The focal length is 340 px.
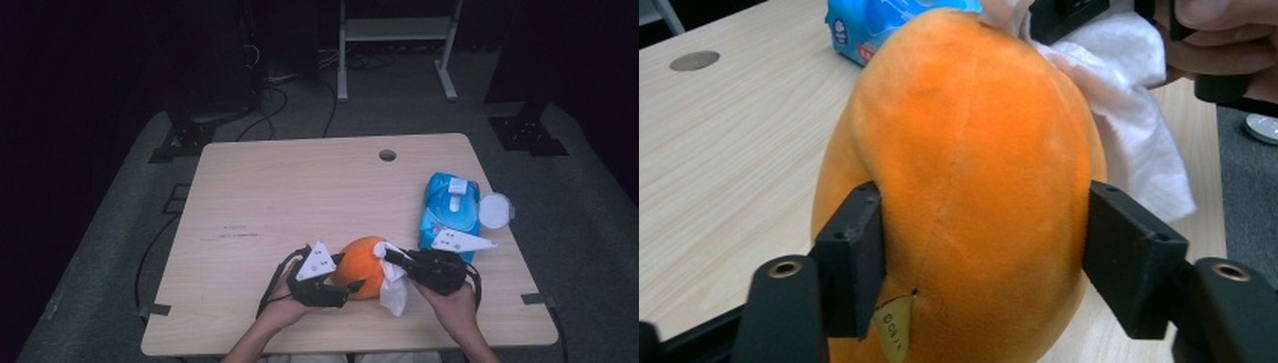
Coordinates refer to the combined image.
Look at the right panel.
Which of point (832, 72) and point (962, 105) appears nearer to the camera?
point (962, 105)

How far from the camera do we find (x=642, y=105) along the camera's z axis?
309 millimetres

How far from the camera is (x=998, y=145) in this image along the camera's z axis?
3.01 inches

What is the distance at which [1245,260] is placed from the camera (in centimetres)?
92.1

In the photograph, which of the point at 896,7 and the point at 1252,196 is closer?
the point at 896,7

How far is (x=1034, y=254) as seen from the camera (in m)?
0.08

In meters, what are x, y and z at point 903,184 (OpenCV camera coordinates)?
(-0.013, 0.001, 0.077)

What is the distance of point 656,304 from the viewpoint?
17.7 cm

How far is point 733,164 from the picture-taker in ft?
0.83

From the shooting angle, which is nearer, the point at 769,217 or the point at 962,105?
the point at 962,105

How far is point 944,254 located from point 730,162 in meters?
0.25

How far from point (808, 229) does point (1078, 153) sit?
0.593 ft

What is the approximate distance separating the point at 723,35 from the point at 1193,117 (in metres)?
0.53

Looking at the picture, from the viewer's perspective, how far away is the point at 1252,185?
3.625ft

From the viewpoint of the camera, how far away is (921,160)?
0.251 feet

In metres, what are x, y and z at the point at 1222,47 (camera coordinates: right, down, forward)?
(0.119, -0.060, 0.155)

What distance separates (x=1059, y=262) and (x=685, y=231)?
234 millimetres
